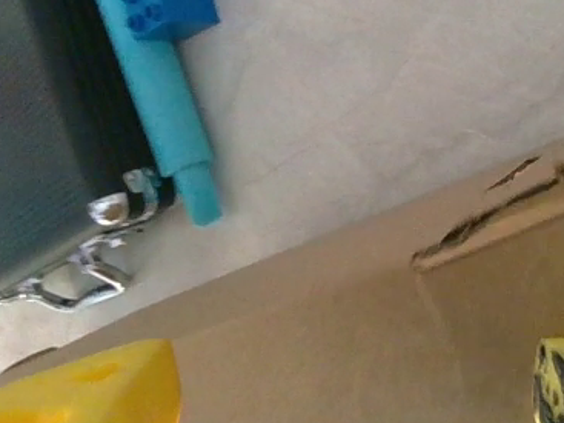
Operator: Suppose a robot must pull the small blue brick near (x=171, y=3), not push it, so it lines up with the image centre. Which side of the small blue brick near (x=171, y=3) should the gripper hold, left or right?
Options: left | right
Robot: right
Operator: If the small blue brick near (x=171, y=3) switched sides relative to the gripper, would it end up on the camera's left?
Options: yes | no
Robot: no
